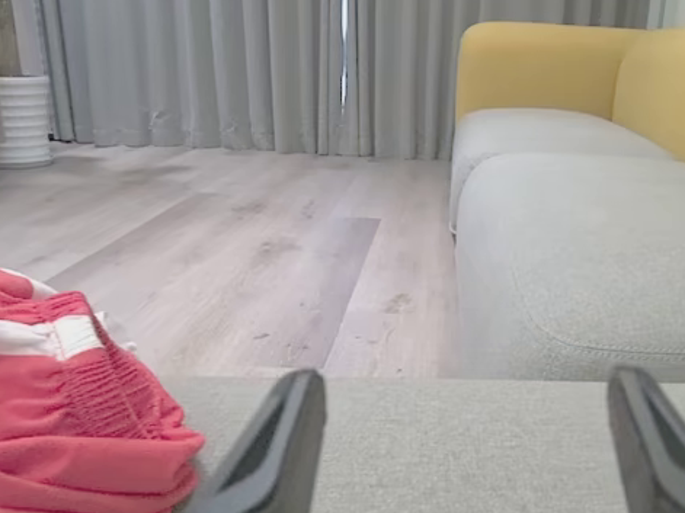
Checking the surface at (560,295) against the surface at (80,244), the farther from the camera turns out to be the surface at (80,244).
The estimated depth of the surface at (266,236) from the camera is 2.23 meters.
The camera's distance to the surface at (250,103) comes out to 3.79 meters.
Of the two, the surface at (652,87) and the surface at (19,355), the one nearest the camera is the surface at (19,355).
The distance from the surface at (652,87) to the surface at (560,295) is 1.77 meters.
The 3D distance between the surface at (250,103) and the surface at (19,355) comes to 3.62 meters.
